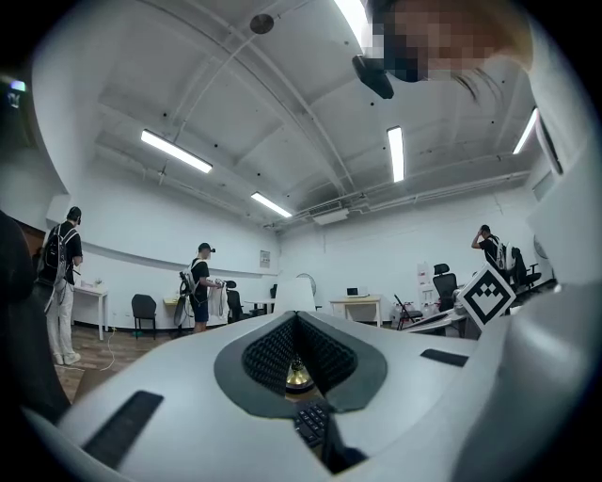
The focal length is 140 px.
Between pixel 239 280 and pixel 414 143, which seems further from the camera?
pixel 239 280

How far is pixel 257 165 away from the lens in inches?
109.08

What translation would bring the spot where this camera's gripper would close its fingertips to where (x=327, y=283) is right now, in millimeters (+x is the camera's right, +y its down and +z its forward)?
(849, 1236, 4007)

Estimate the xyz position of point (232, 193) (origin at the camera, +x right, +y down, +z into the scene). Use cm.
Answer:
(-174.6, -125.2, 342.9)

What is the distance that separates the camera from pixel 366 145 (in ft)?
8.024

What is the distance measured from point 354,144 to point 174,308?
16.688 ft

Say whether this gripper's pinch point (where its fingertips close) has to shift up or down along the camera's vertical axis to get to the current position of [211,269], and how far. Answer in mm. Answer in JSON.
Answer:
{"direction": "down", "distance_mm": 674}

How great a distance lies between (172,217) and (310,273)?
13.453ft

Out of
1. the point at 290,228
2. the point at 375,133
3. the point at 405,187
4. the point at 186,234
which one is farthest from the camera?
the point at 290,228

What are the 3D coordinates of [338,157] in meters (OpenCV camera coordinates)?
(0.773, -1.659, 2.531)

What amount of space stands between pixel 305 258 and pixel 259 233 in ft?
5.848

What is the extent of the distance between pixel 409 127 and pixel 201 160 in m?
3.836

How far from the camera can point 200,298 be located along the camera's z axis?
178.2 centimetres

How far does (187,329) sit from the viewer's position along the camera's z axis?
2.354 meters

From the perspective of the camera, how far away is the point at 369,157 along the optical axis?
2.745 m

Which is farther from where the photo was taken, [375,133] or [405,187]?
[405,187]

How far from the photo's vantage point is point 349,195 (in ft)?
9.951

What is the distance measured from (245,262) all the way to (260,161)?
2.832m

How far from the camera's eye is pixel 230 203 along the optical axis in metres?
3.455

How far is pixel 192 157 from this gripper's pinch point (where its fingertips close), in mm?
2642

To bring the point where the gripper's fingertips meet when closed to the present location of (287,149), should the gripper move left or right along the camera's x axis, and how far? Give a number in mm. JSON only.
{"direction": "left", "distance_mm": 240}

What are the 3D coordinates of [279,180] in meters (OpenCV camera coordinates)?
(-0.473, -1.483, 3.283)

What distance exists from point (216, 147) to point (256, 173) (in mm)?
1027

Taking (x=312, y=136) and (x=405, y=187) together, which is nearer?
(x=312, y=136)

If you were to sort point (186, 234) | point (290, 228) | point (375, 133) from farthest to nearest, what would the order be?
point (290, 228) > point (186, 234) > point (375, 133)

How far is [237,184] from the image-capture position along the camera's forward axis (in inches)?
124.08

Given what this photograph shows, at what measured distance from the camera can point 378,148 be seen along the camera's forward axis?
2478mm
